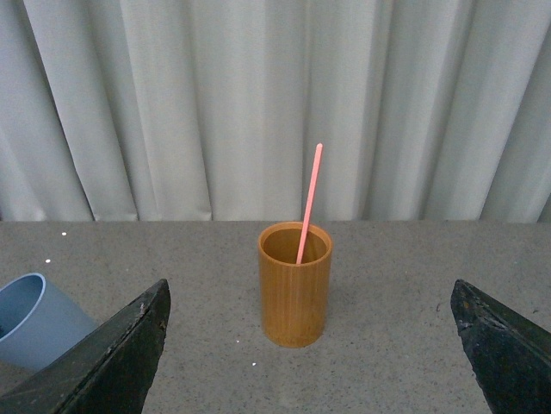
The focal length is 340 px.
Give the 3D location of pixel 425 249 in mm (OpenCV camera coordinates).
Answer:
(254, 65, 580)

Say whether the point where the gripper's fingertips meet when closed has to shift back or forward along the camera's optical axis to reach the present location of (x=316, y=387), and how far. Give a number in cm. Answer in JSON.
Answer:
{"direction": "forward", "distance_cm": 26.8}

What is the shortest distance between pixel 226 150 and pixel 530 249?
1.801 feet

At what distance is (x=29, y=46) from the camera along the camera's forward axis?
1.653ft

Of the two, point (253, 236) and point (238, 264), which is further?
point (253, 236)

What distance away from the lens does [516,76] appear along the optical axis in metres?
0.54

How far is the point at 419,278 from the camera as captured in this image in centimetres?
51.7

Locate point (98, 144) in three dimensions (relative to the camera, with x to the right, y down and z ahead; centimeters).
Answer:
(-29.6, -11.1, 56.8)

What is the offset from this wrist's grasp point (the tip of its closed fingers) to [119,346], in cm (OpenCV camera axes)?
(-4.1, 0.6, -2.8)

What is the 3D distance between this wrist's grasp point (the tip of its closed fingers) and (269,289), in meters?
0.28

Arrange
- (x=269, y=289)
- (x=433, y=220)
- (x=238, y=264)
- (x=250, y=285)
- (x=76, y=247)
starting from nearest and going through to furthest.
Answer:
(x=269, y=289) < (x=250, y=285) < (x=238, y=264) < (x=76, y=247) < (x=433, y=220)

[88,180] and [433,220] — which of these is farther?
[433,220]

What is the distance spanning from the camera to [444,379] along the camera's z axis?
14.78 inches

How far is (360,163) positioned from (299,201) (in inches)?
5.23

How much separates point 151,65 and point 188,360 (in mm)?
408

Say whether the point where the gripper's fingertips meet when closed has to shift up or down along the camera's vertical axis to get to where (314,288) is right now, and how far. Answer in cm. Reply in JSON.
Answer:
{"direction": "down", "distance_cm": 6.0}

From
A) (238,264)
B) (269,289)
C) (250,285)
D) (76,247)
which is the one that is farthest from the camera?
(76,247)

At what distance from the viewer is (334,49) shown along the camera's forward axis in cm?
52.6

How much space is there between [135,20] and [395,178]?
1.639ft

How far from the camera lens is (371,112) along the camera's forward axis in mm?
578

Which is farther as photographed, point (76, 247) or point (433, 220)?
point (433, 220)

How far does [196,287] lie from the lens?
50.2 cm

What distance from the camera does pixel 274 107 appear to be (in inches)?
21.37

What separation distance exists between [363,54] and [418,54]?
101mm

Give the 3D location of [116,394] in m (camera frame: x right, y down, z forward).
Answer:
(-0.034, 0.039, 0.073)

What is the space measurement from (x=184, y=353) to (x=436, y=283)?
36.7 centimetres

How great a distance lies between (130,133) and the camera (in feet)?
1.92
